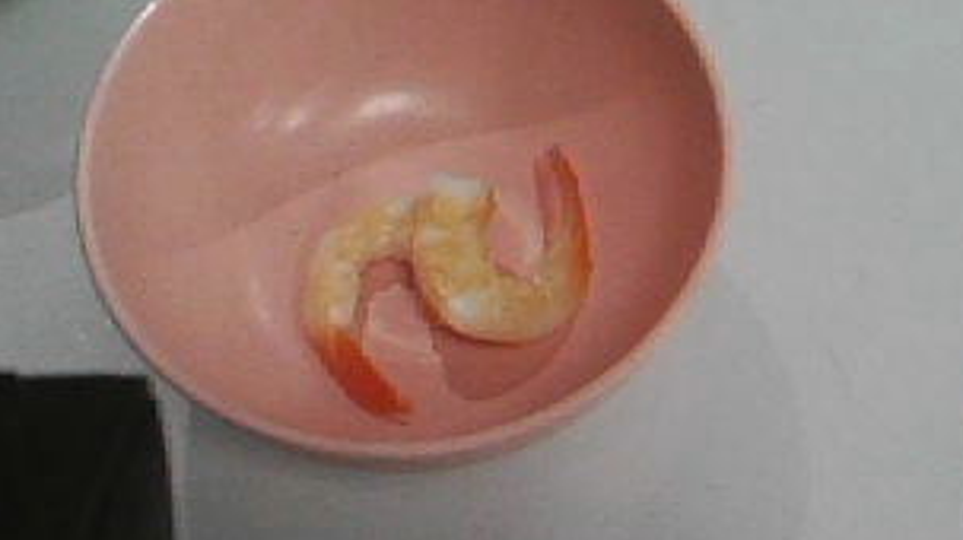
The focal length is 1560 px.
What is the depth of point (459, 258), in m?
0.344
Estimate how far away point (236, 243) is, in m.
0.356
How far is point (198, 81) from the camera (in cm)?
34.9
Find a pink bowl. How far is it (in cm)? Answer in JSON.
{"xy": [367, 46], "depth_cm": 37.2}
